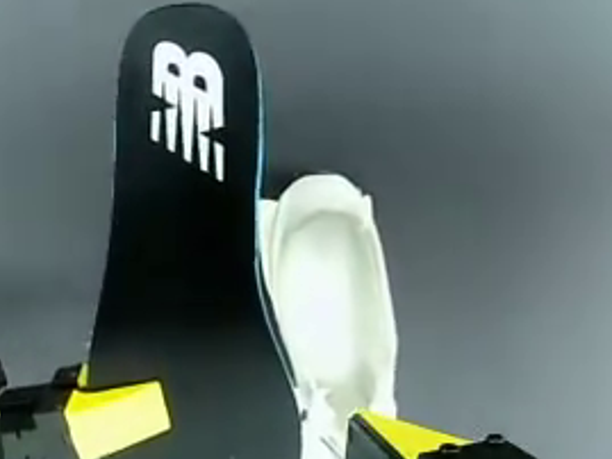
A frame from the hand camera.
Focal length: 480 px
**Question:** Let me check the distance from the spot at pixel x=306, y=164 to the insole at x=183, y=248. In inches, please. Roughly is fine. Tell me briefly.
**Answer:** About 9 inches.

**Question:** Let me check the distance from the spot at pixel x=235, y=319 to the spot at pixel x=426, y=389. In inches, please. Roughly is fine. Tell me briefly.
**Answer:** About 12 inches.

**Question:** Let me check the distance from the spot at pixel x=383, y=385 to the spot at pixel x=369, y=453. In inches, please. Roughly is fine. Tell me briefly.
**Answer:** About 9 inches.

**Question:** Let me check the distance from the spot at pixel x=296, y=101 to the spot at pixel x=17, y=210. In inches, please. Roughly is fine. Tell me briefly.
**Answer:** About 11 inches.

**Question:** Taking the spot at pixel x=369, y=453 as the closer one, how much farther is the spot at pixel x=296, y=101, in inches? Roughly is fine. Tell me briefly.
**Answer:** The spot at pixel x=296, y=101 is 12 inches farther back.

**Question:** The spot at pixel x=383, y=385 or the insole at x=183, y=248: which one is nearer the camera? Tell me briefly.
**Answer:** Going with the insole at x=183, y=248.

